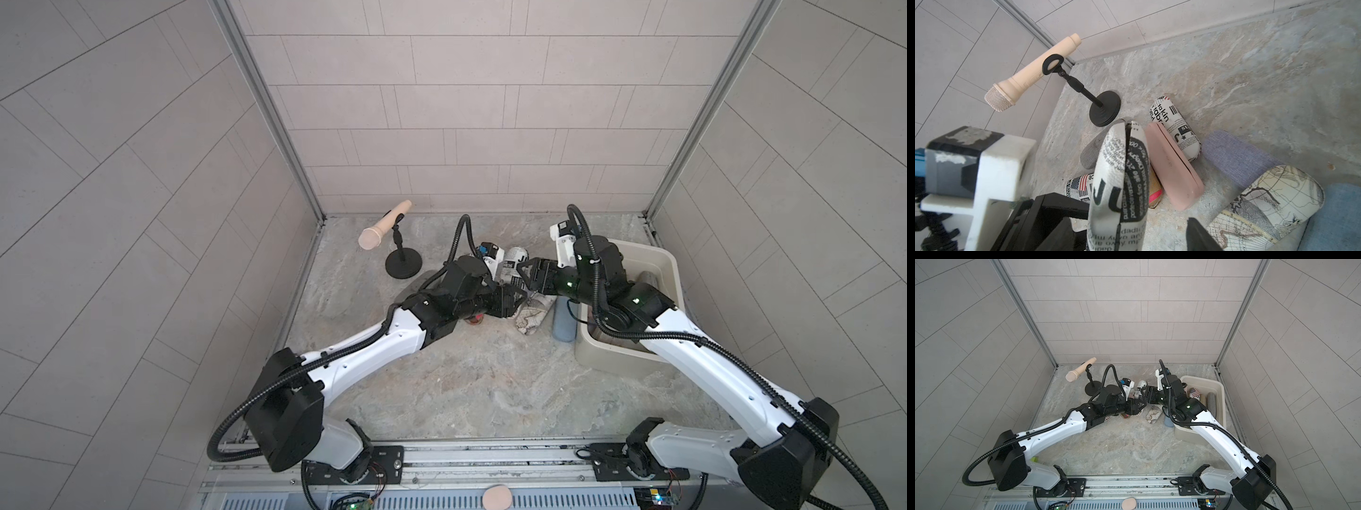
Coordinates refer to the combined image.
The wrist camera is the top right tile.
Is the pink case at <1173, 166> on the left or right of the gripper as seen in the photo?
right
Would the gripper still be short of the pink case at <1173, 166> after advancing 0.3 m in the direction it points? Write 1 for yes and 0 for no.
0
